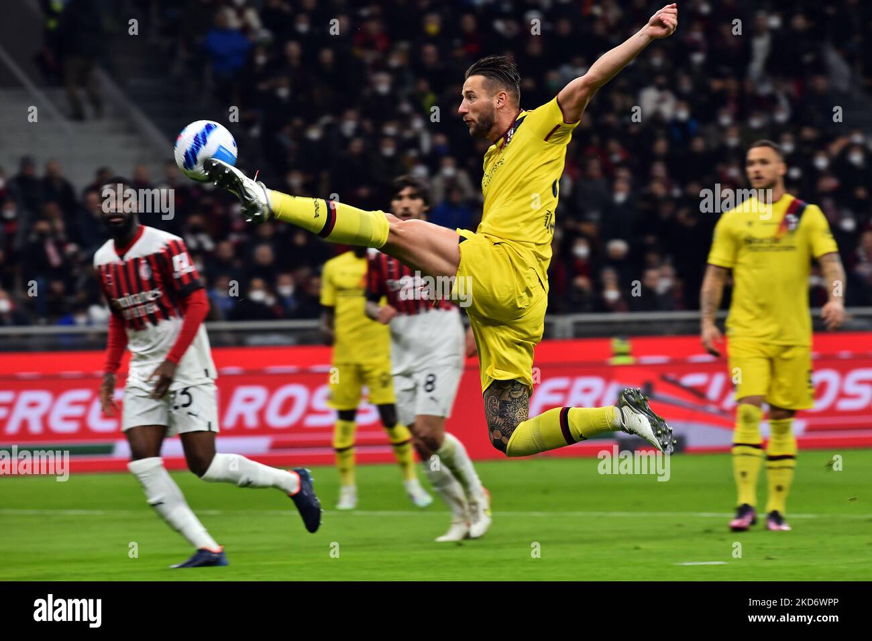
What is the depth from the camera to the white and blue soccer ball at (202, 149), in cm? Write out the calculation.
Opposite edges: (173, 151), (237, 151)
True size across the view ≈ 30.0 cm
Size in pixels = 237 − 173 = 64 px
Focal length ≈ 1390 px
Depth = focal length × true size ÷ size in pixels = 1390 × 30.0 ÷ 64 = 651.6 cm
